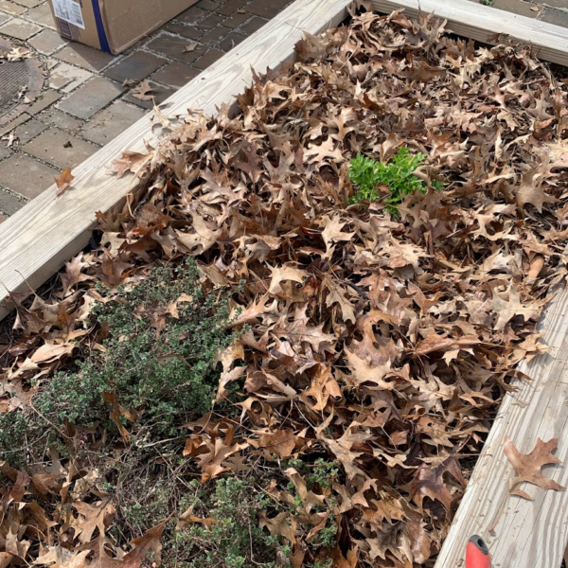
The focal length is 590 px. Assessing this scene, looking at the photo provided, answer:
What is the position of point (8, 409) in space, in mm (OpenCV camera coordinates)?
(-986, 450, 2107)

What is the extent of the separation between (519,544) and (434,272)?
3.73ft

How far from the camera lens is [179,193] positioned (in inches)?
108

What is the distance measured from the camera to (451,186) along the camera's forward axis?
2.87 m

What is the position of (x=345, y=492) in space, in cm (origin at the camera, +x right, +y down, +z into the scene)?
(20, 68, 191)

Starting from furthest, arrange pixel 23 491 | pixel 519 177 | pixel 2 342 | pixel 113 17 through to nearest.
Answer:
pixel 113 17 → pixel 519 177 → pixel 2 342 → pixel 23 491

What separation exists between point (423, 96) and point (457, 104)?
21 cm

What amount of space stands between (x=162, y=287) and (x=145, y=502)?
814 millimetres

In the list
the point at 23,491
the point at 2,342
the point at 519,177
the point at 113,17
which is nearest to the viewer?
the point at 23,491

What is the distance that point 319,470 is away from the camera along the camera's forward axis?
76.1 inches

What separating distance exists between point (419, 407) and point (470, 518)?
413 mm

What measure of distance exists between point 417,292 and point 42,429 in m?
1.49

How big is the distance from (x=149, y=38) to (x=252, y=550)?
4.02m

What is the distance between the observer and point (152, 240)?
259 cm

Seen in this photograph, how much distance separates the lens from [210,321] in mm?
2229

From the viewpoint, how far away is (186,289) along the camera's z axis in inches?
91.4

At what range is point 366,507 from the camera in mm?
1925

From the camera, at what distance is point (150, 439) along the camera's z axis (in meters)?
2.06

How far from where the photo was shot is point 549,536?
175 cm

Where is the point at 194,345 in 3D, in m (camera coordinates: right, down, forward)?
(-0.33, 0.23, 2.17)

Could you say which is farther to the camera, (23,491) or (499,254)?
(499,254)

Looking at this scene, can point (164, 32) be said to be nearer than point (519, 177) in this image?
No
